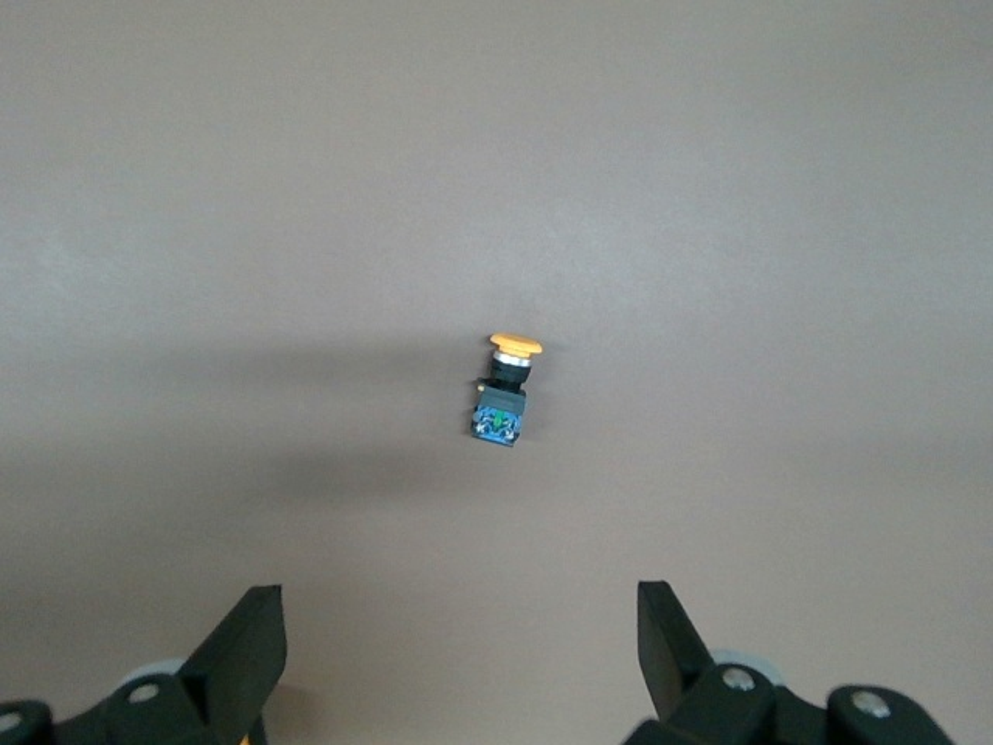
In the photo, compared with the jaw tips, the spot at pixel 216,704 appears lower.
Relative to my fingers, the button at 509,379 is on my right.
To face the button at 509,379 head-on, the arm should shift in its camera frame up.
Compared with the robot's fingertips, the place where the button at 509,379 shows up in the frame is higher.
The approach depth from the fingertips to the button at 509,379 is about 28 centimetres.
